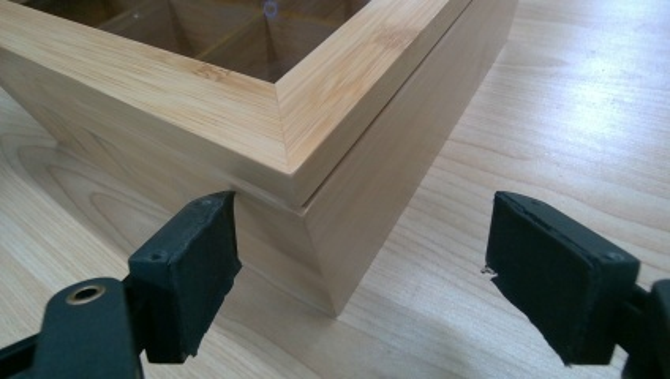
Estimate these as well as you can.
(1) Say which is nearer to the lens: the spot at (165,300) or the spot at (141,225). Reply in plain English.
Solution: The spot at (165,300).
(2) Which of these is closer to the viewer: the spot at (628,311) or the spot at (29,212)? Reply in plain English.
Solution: Closer: the spot at (628,311)
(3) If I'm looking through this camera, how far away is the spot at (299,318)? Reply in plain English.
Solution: The camera is 140 mm from the spot at (299,318).
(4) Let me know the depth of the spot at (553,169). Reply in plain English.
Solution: Maybe 170 mm.
